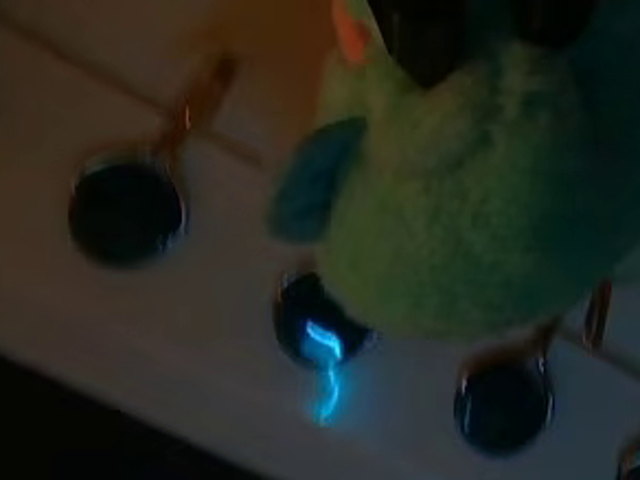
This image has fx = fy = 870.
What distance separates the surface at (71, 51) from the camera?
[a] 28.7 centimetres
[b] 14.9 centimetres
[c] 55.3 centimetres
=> b
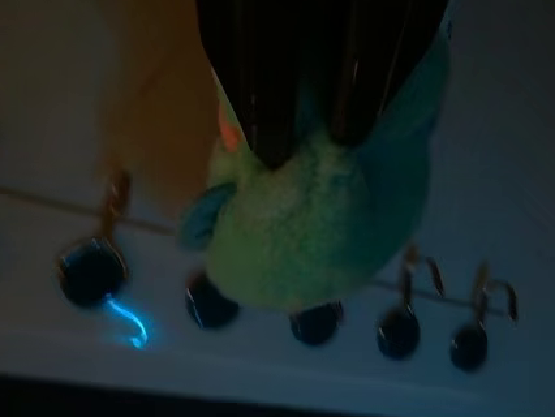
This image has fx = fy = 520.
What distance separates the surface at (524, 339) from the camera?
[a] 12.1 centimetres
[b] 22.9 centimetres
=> b
